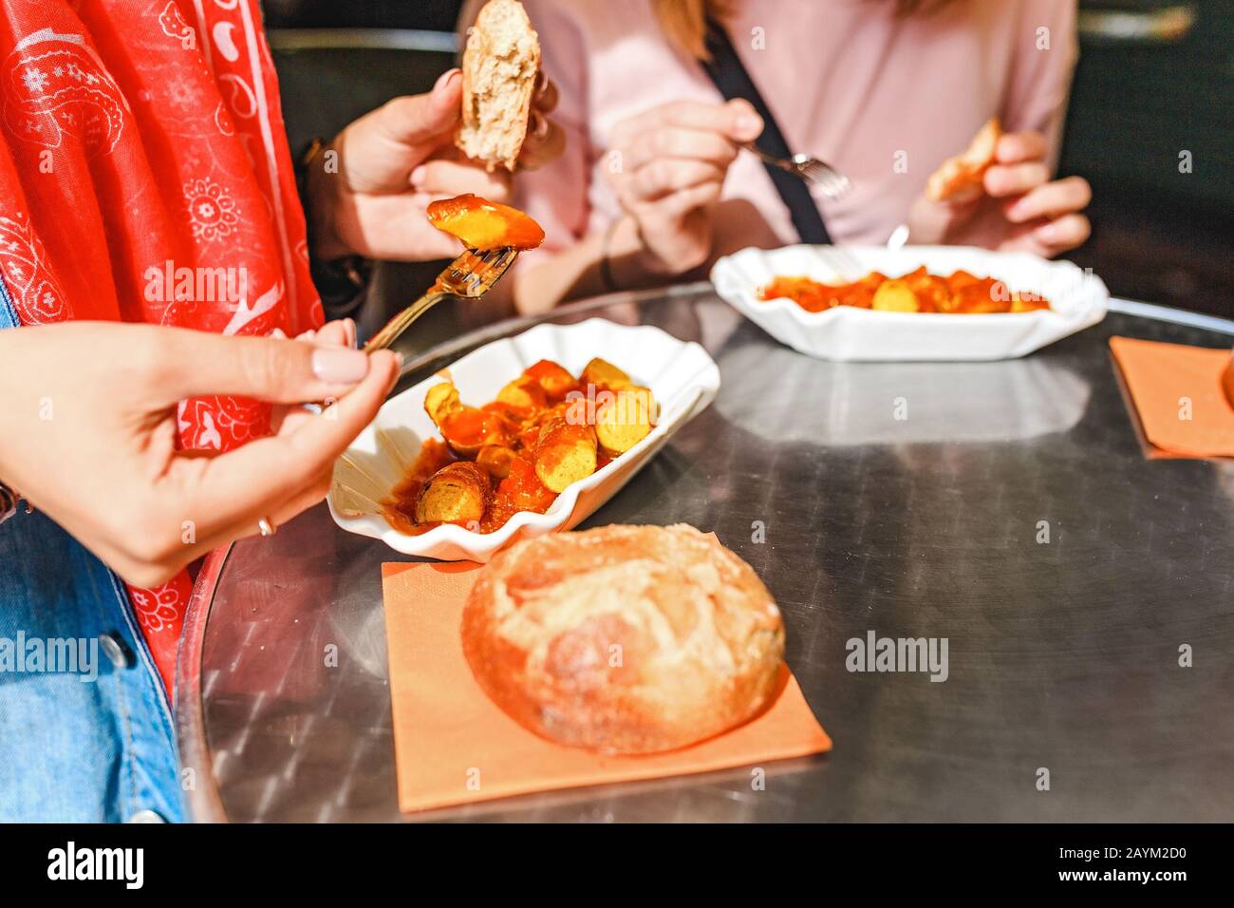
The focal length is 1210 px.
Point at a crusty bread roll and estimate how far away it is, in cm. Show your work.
Pixel: (624, 636)
Opposite edges: (463, 627), (781, 649)
Apparent size = √((781 - 463)² + (649 - 627)²) = 319 px
Real size ≈ 10.3 cm
Distance = focal length · real size / apparent size = 1210 · 10.3 / 319 = 39.1 cm
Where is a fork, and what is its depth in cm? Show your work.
Pixel: (449, 284)
Opposite edges: (364, 348), (514, 247)
Apparent size = √((514 - 364)² + (348 - 247)²) = 181 px
Real size ≈ 7.0 cm
Distance = focal length · real size / apparent size = 1210 · 7.0 / 181 = 46.8 cm
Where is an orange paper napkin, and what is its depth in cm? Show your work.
Pixel: (504, 747)
Opposite edges: (393, 685), (830, 747)
Apparent size = √((830 - 393)² + (747 - 685)²) = 441 px
Real size ≈ 14.4 cm
Distance = focal length · real size / apparent size = 1210 · 14.4 / 441 = 39.5 cm
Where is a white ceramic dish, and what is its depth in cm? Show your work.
Pixel: (911, 328)
Opposite edges: (719, 291), (1103, 309)
Apparent size = √((1103 - 719)² + (309 - 291)²) = 384 px
Real size ≈ 20.1 cm
Distance = focal length · real size / apparent size = 1210 · 20.1 / 384 = 63.3 cm
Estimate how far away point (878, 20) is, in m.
0.781
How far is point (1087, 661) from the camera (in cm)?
43.7
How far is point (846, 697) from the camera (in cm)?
41.9
